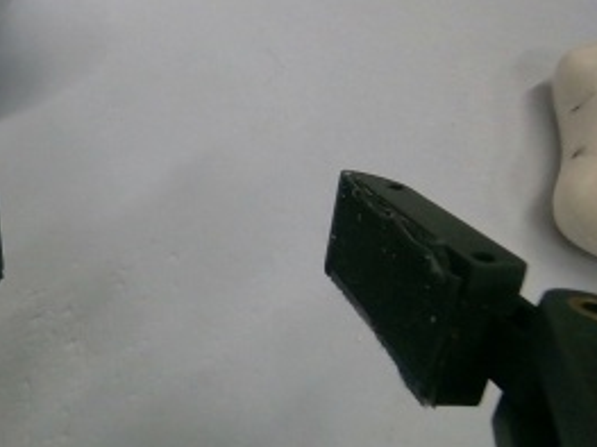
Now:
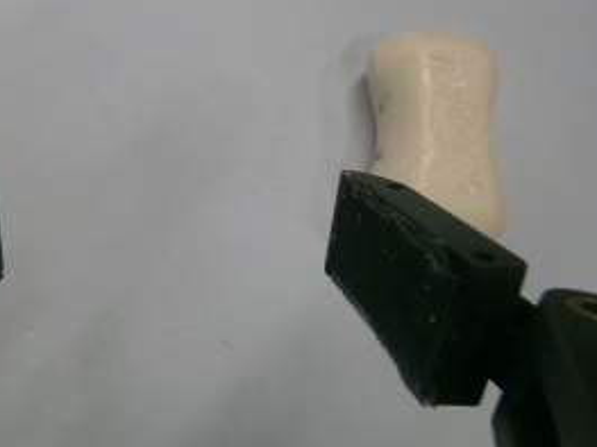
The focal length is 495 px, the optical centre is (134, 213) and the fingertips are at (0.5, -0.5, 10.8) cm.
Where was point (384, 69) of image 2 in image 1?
[585, 71]
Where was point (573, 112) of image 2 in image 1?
out of view
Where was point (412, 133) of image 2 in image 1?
out of view
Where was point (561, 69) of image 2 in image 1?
out of view
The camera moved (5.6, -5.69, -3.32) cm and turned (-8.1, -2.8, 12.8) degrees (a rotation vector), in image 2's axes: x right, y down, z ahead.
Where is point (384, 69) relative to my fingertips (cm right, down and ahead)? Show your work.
In image 1: (585, 71)
Lens distortion: small
Corrected for the turn = (585, 71) rotated by (8.1, 2.8, -12.8) degrees = (609, -131)
Disparity in x = 609 - 384 = 225 px
Pixels from centre = 609 - 134 = 475 px
Depth = (focal length * move right - pixels from centre * move ahead) / disparity = (495 * 5.6 - 475 * (-3.32)) / 225 = (2772 - (-1577)) / 225 = 4349 / 225 = 19.3 cm
Right of the camera: about 9.9 cm
Down from the camera: about -5.7 cm
Offset = (right, down, depth) - fingertips = (9.9, -5.7, 19.3) - (0.5, -0.5, 10.8) = (9.4, -5.2, 8.5) cm
Would the fingertips close on that exact spot? no
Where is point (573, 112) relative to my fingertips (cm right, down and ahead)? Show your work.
In image 1: out of view, so can't triangulate
Estimated depth: about 22.1 cm
Right of the camera: about 19.8 cm
Down from the camera: about -4.6 cm
Offset = (right, down, depth) - fingertips = (19.8, -4.6, 22.1) - (0.5, -0.5, 10.8) = (19.3, -4.1, 11.3) cm
Would the fingertips close on that exact spot? no
